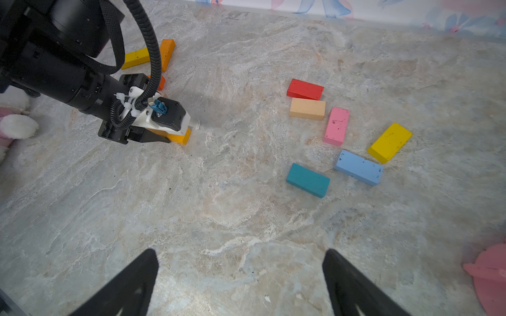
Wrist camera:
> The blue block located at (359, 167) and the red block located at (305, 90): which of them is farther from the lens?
The red block
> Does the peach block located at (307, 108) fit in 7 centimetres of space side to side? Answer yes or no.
Yes
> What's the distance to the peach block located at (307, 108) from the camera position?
~32.0 centimetres
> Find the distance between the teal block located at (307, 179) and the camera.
~27.7 centimetres
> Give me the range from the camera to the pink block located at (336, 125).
~30.1 centimetres
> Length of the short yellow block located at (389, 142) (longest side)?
~6.6 centimetres
